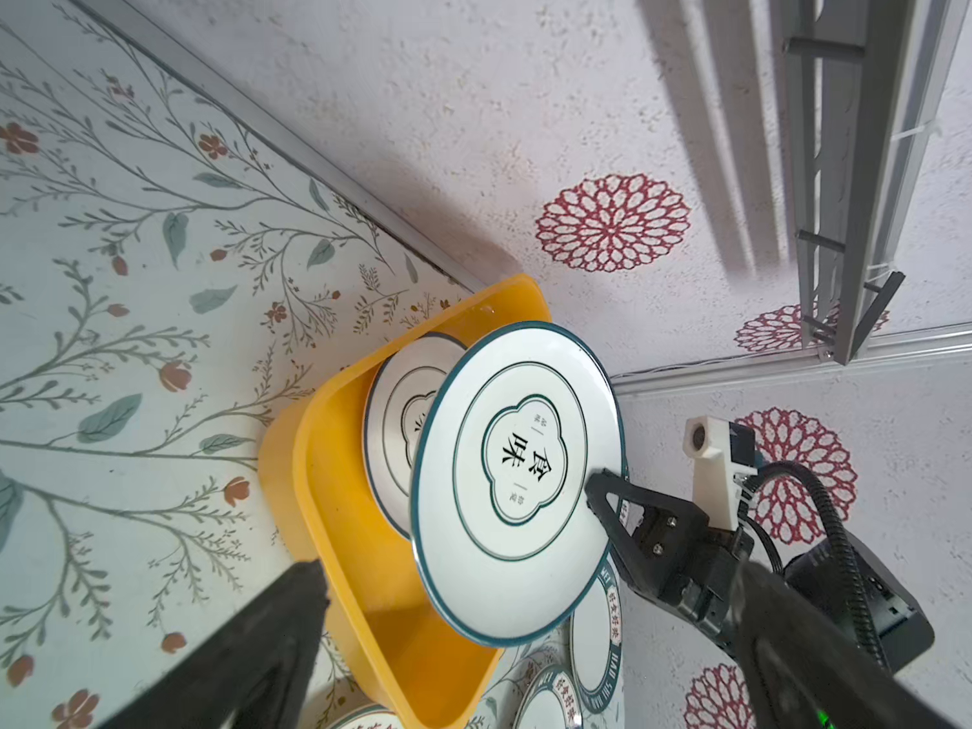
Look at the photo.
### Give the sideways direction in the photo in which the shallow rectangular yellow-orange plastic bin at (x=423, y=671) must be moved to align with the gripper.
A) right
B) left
A)

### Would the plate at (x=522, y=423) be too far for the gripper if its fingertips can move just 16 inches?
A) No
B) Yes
A)

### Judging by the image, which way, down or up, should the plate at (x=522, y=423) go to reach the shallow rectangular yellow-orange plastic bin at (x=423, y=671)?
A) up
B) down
B)

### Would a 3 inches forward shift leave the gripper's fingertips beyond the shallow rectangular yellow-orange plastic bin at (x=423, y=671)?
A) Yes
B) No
B)

